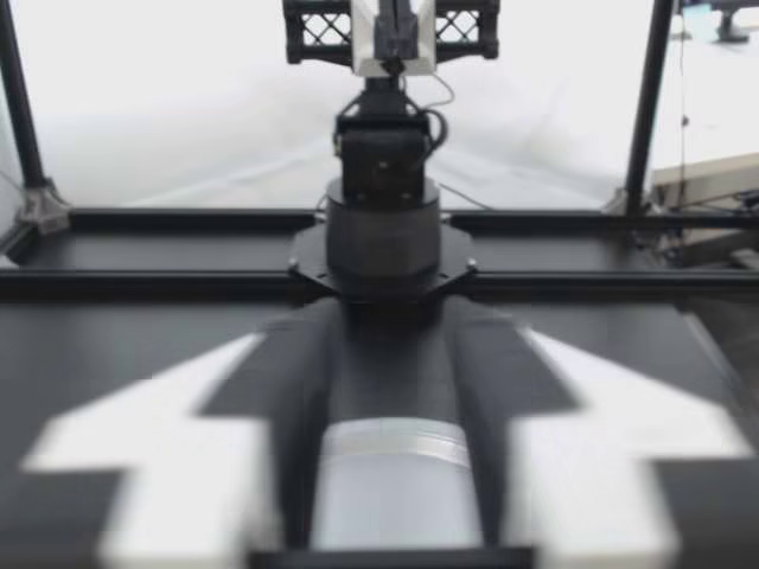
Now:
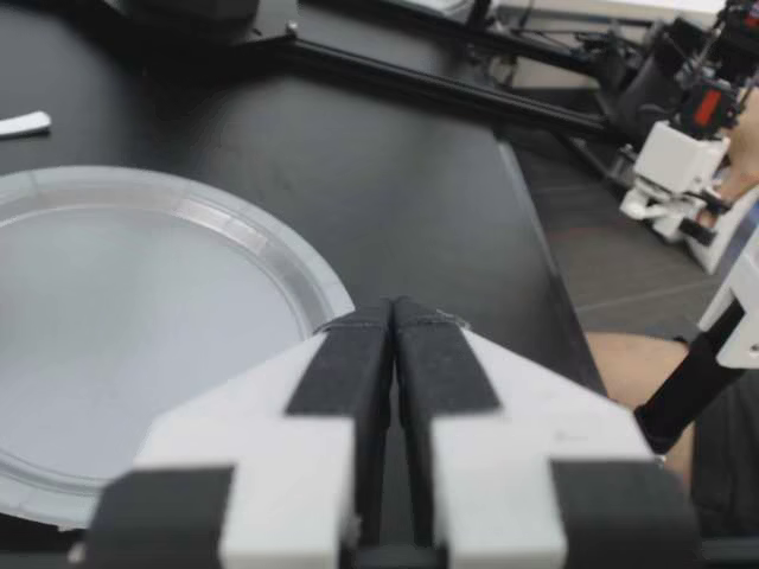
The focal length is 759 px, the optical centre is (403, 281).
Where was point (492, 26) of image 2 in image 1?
[650, 210]
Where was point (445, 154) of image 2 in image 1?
[634, 341]
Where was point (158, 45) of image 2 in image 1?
[367, 307]
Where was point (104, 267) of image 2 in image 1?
[363, 509]
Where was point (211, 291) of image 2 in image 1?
[453, 515]
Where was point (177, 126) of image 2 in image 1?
[395, 372]
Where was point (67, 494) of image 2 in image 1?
out of view
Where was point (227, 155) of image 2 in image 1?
[441, 389]
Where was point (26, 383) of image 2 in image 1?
out of view
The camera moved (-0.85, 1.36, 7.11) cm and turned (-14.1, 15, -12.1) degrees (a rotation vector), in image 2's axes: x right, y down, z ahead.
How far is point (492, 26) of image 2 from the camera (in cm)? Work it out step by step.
Same point in image 1: (650, 210)
Lens distortion: small
Corrected for the turn = (650, 210) rotated by (14.1, -15, 12.1) degrees = (479, 56)
Parallax in y = 56 - 26 = 30 px
Pixels from centre = 56 - 281 = -225 px
Depth = (focal length × move down - pixels from centre × move ahead) / parallax = (759 × 1.36 - (-225) × 7.11) / 30 = (1032.24 - (-1599.75)) / 30 = 2631.99 / 30 = 87.7 cm
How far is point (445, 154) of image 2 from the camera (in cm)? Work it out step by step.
Same point in image 1: (634, 341)
Lens distortion: small
Corrected for the turn = (634, 341) rotated by (14.1, -15, 12.1) degrees = (432, 180)
Parallax in y = 180 - 154 = 26 px
Pixels from centre = 180 - 281 = -101 px
Depth = (focal length × move down - pixels from centre × move ahead) / parallax = (759 × 1.36 - (-101) × 7.11) / 26 = (1032.24 - (-718.11)) / 26 = 1750.35 / 26 = 67.3 cm
